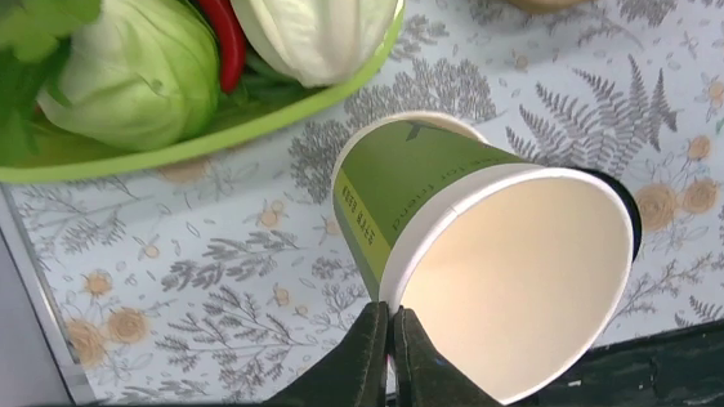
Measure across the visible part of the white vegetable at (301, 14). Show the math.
Actual size ≈ 7.7 cm
Endpoints: (237, 14), (394, 14)
Size in the image = 394 − 237 = 157 px
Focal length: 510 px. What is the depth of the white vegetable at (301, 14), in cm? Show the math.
Depth = focal length × actual size / size in the image = 510 × 7.7 / 157 = 25.0 cm
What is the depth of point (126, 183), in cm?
35.6
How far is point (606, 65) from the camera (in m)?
0.368
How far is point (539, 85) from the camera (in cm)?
36.7
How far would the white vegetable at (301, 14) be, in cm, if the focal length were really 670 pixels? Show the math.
Depth = focal length × actual size / size in the image = 670 × 7.7 / 157 = 32.9 cm
